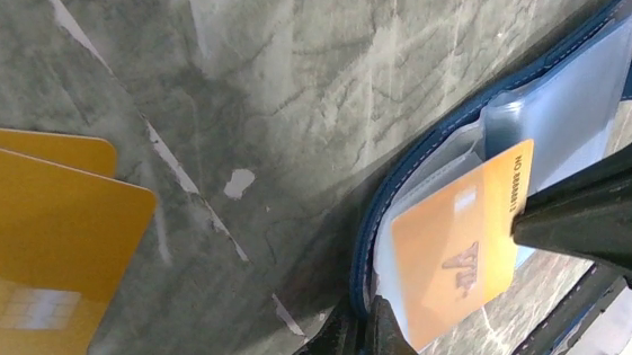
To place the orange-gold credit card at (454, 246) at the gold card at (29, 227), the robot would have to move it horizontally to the left in the image.
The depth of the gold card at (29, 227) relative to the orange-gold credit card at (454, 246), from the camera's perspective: closer.
